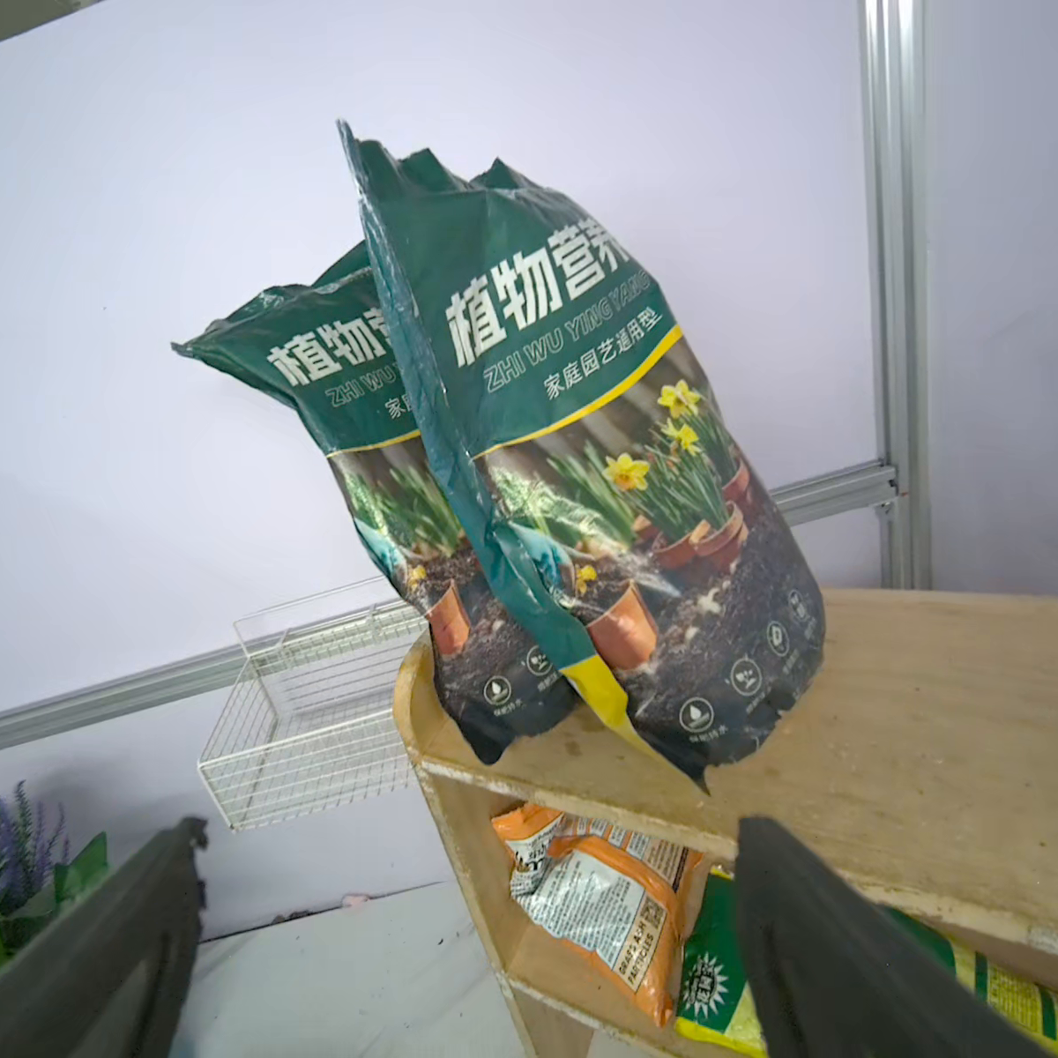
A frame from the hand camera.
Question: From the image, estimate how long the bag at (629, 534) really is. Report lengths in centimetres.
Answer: 29.8 cm

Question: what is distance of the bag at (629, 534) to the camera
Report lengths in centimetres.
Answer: 28.8 cm

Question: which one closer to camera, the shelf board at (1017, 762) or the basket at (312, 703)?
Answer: The shelf board

